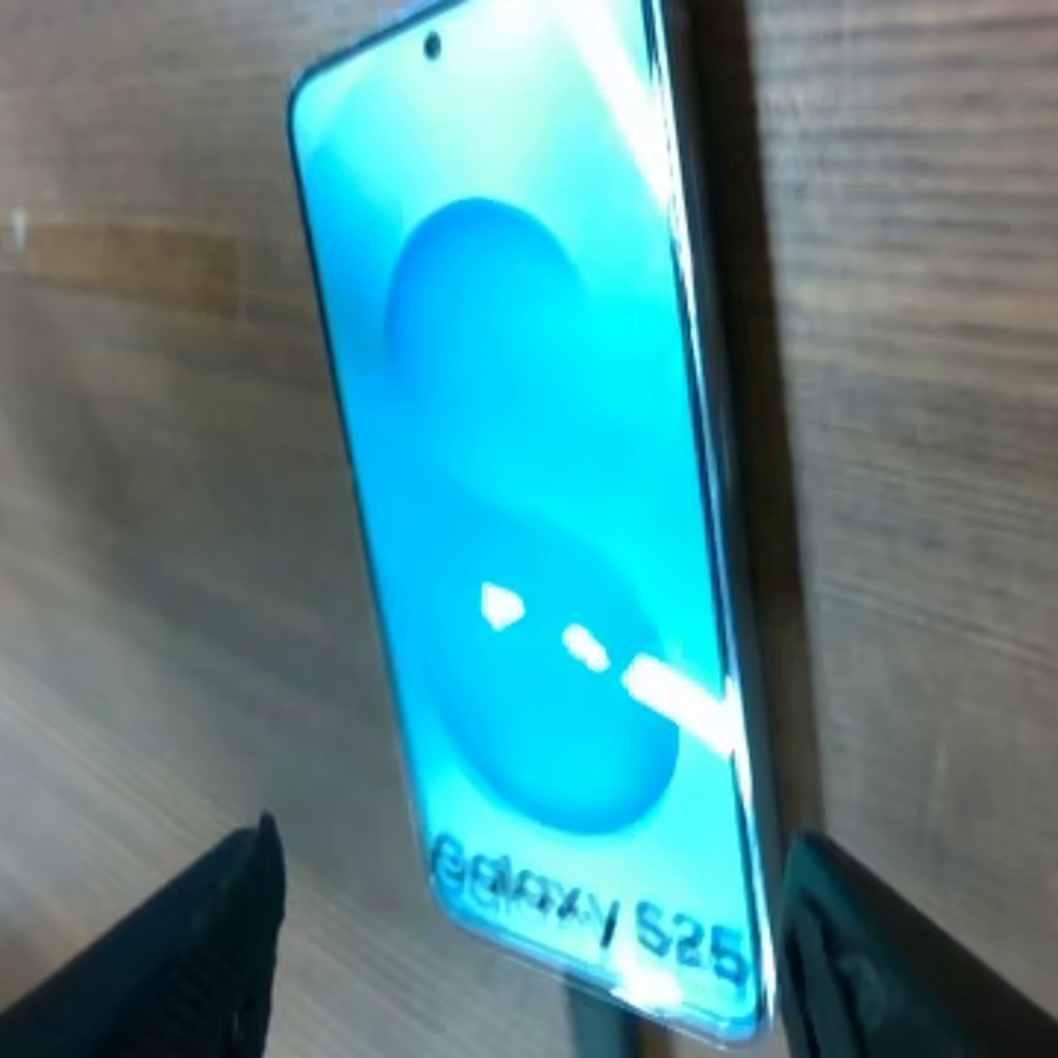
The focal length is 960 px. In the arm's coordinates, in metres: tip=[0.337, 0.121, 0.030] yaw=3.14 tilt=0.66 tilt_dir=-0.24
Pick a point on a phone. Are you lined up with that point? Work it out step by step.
Phone: at (492, 163)
Spot straight below the gripper: (709, 731)
Gap right in the picture ≈ -0.034 m
Gap up in the picture ≈ 0.071 m
Picture right, in the arm's axes = (cos(yaw), sin(yaw)) = (cos(3.14), sin(3.14)) = (-1.000, 0.002)
Picture up, in the arm's axes = (-sin(yaw), cos(yaw)) = (-0.002, -1.000)
Move = gap right × picture right + gap up × picture up = -0.034 × (-1.000, 0.002) + 0.071 × (-0.002, -1.000) = (0.034, -0.071) m
Goal = tip + move = (0.337, 0.121) + (0.034, -0.071) = (0.371, 0.050) m
Length of the move = √(0.034² + (-0.071)²) = 0.079 m
Lined up (within 0.02 m)? 0.079 ≥ 0.02, so no
